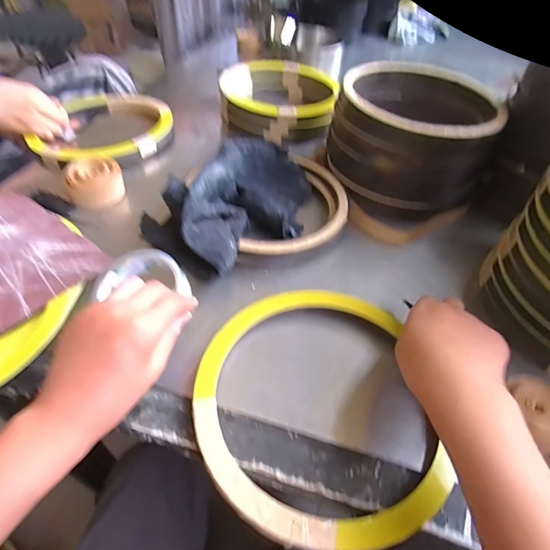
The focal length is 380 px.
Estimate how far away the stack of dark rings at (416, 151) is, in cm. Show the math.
Edges: (328, 131), (502, 129)
Real size ≈ 25.7 cm
Size in the image = sqrt((502 - 328)^2 + (131 - 129)^2) = 174 px
Distance = focal length * real size / size in the image = 380 * 25.7 / 174 = 56.1 cm
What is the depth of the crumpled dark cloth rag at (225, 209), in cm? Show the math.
Edges: (146, 241), (286, 151)
Real size ≈ 21.3 cm
Size in the image = sqrt((286 - 146)^2 + (241 - 151)^2) = 166 px
Distance = focal length * real size / size in the image = 380 * 21.3 / 166 = 48.8 cm
